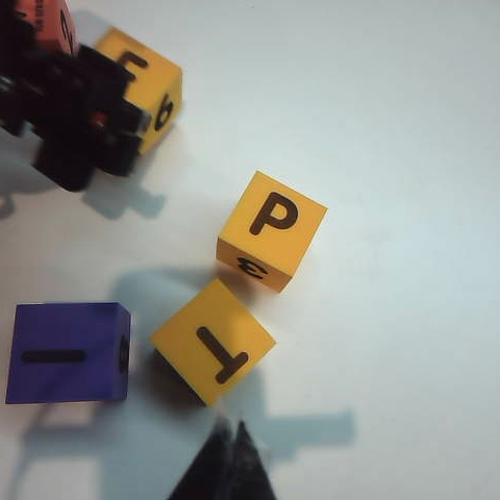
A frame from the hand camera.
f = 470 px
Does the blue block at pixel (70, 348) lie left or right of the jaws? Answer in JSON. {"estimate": "left"}
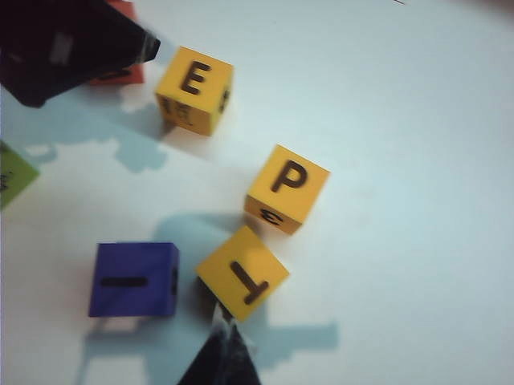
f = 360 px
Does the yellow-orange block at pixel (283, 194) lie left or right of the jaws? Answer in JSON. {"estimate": "right"}
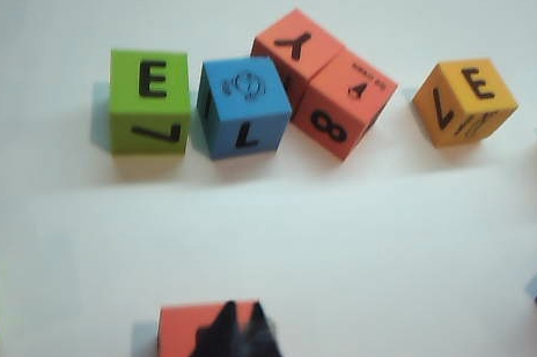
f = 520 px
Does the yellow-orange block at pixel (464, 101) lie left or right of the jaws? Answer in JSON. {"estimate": "right"}
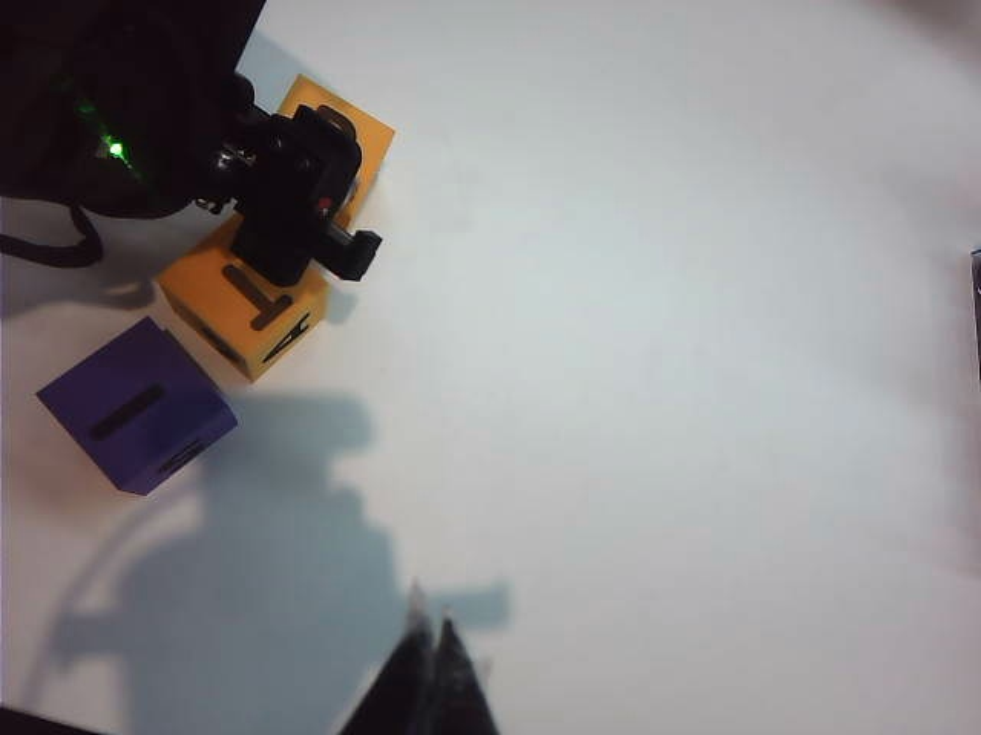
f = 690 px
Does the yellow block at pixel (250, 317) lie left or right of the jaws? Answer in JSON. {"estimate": "left"}
